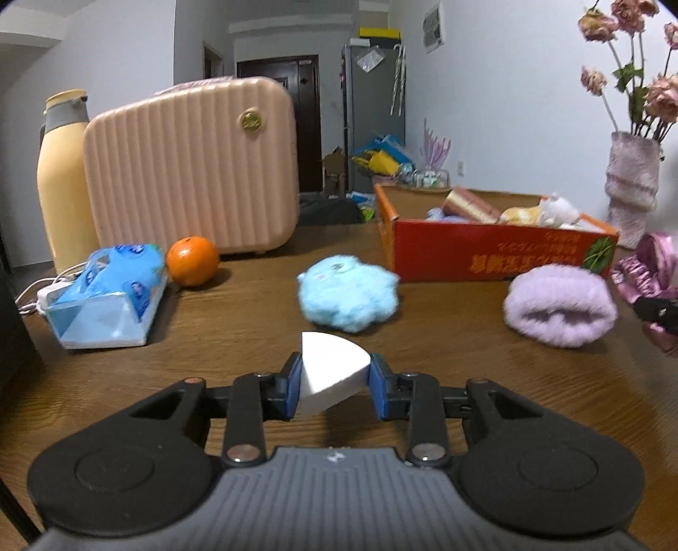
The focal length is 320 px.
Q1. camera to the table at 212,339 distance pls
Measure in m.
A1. 0.254

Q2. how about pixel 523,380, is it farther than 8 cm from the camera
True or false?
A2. true

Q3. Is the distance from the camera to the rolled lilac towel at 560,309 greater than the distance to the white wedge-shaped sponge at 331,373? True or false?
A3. true

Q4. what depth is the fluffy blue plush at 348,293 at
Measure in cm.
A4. 25.8

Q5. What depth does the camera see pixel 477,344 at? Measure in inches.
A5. 9.4

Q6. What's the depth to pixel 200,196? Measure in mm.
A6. 362

